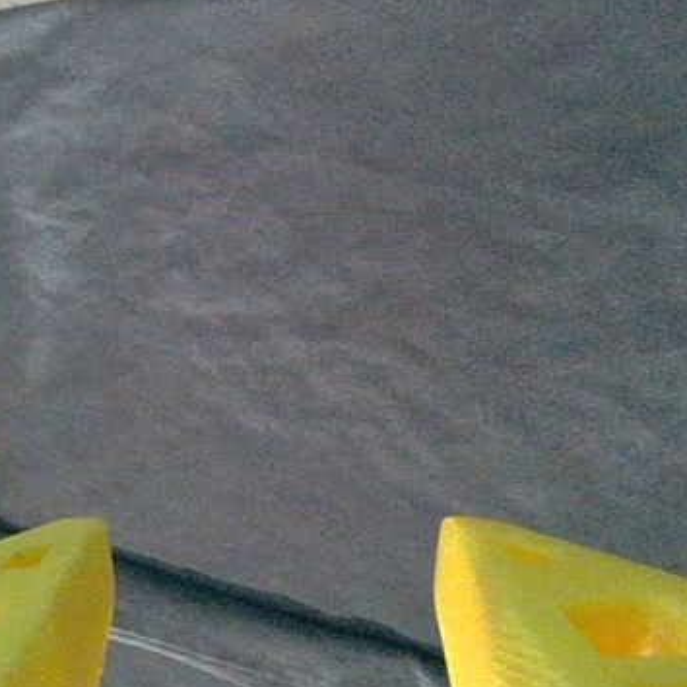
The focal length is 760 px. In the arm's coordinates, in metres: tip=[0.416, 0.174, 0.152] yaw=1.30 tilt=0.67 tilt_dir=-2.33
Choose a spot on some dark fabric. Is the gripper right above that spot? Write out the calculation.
Dark fabric: at (484, 224)
Spot straight below the gripper: (564, 330)
Error right in the image ≈ -0.022 m
Error up in the image ≈ 0.028 m
Image right, in the arm's axes = (cos(yaw), sin(yaw)) = (cos(1.30), sin(1.30)) = (0.267, 0.964)
Image up, in the arm's axes = (-sin(yaw), cos(yaw)) = (-0.964, 0.267)
Move = error right × image right + error up × image up = -0.022 × (0.267, 0.964) + 0.028 × (-0.964, 0.267) = (-0.033, -0.014) m
New position = tip + move = (0.416, 0.174) + (-0.033, -0.014) = (0.383, 0.160) m
Length of the move = √((-0.033)² + (-0.014)²) = 0.036 m
Lined up (within 0.02 m)? 0.036 ≥ 0.02, so no
